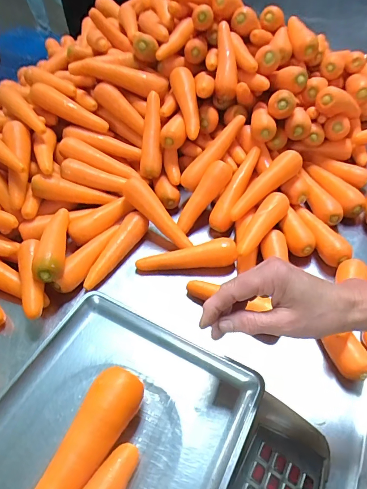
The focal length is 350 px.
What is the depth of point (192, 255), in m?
0.575
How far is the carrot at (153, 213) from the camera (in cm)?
62.5
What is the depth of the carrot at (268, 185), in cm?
63.2
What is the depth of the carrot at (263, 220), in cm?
59.3
